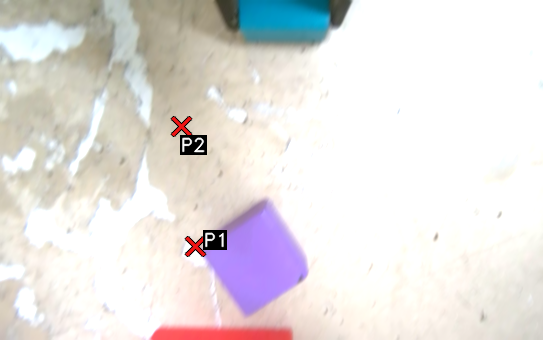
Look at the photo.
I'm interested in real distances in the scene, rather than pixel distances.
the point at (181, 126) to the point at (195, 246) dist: 5 cm.
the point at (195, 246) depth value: 12 cm.
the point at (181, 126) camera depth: 11 cm.
